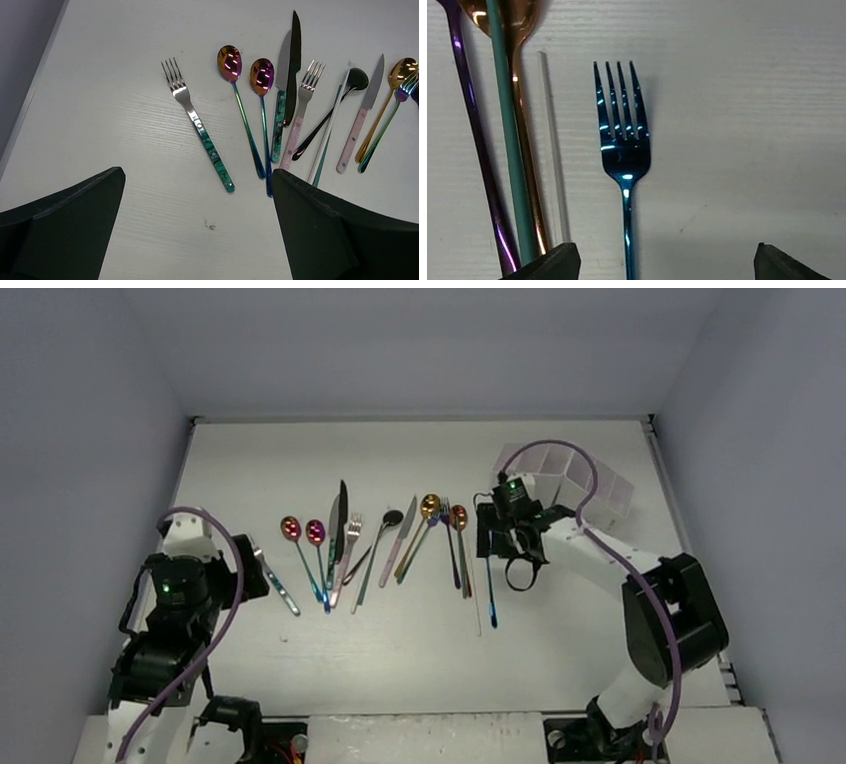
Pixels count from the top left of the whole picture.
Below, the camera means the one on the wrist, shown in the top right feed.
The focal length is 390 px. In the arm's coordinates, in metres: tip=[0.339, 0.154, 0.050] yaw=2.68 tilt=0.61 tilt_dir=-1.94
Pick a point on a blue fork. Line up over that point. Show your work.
Blue fork: pixel (627, 249)
Where the gripper would land: (672, 218)
Error right in the image ≈ -0.022 m
Error up in the image ≈ -0.016 m
Image right, in the arm's axes = (cos(yaw), sin(yaw)) = (cos(2.68), sin(2.68)) = (-0.895, 0.445)
Image up, in the arm's axes = (-sin(yaw), cos(yaw)) = (-0.445, -0.895)
Move = error right × image right + error up × image up = -0.022 × (-0.895, 0.445) + (-0.016) × (-0.445, -0.895) = (0.027, 0.005) m
Target = tip + move = (0.339, 0.154) + (0.027, 0.005) = (0.366, 0.159) m
Length of the move = √(0.027² + 0.005²) = 0.027 m
Already lined up (within 0.02 m)? 0.027 ≥ 0.02, so no
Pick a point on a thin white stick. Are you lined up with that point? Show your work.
Thin white stick: pixel (551, 160)
Where the gripper would land: (672, 218)
Error right in the image ≈ -0.059 m
Error up in the image ≈ 0.029 m
Image right, in the arm's axes = (cos(yaw), sin(yaw)) = (cos(2.68), sin(2.68)) = (-0.895, 0.445)
Image up, in the arm's axes = (-sin(yaw), cos(yaw)) = (-0.445, -0.895)
Move = error right × image right + error up × image up = -0.059 × (-0.895, 0.445) + 0.029 × (-0.445, -0.895) = (0.040, -0.052) m
Target = tip + move = (0.339, 0.154) + (0.040, -0.052) = (0.379, 0.102) m
Length of the move = √(0.040² + (-0.052)²) = 0.066 m
Lined up (within 0.02 m)? 0.066 ≥ 0.02, so no
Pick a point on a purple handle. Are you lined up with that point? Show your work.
Purple handle: pixel (476, 131)
Where the gripper would land: (672, 218)
Error right in the image ≈ -0.094 m
Error up in the image ≈ 0.043 m
Image right, in the arm's axes = (cos(yaw), sin(yaw)) = (cos(2.68), sin(2.68)) = (-0.895, 0.445)
Image up, in the arm's axes = (-sin(yaw), cos(yaw)) = (-0.445, -0.895)
Move = error right × image right + error up × image up = -0.094 × (-0.895, 0.445) + 0.043 × (-0.445, -0.895) = (0.065, -0.080) m
Target = tip + move = (0.339, 0.154) + (0.065, -0.080) = (0.404, 0.074) m
Length of the move = √(0.065² + (-0.080)²) = 0.103 m
Lined up (within 0.02 m)? 0.103 ≥ 0.02, so no
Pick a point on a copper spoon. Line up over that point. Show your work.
Copper spoon: pixel (528, 3)
Where the gripper would land: (672, 218)
Error right in the image ≈ -0.062 m
Error up in the image ≈ 0.099 m
Image right, in the arm's axes = (cos(yaw), sin(yaw)) = (cos(2.68), sin(2.68)) = (-0.895, 0.445)
Image up, in the arm's axes = (-sin(yaw), cos(yaw)) = (-0.445, -0.895)
Move = error right × image right + error up × image up = -0.062 × (-0.895, 0.445) + 0.099 × (-0.445, -0.895) = (0.011, -0.116) m
Target = tip + move = (0.339, 0.154) + (0.011, -0.116) = (0.350, 0.038) m
Length of the move = √(0.011² + (-0.116)²) = 0.117 m
Already lined up (within 0.02 m)? 0.117 ≥ 0.02, so no
